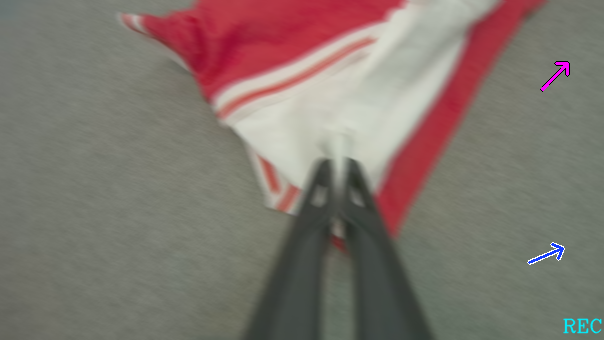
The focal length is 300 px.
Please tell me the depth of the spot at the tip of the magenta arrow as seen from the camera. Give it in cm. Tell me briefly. It's 16.3 centimetres away.
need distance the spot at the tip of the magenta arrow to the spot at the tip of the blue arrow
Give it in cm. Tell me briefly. Close to 11.2 centimetres.
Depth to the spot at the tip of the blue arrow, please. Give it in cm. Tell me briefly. Its depth is about 14.4 centimetres.
